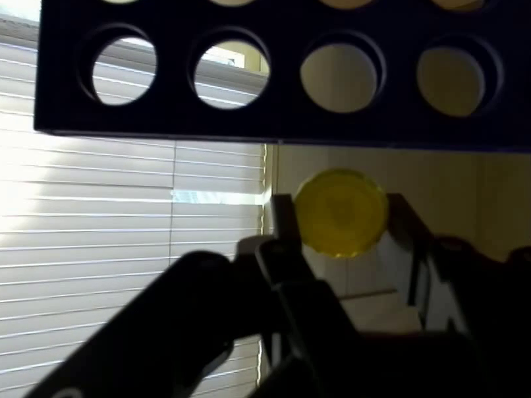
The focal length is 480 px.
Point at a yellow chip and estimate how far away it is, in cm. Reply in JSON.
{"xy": [338, 201], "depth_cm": 15.6}
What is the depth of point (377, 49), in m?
0.146
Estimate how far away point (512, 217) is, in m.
1.102
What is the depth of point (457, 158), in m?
1.132
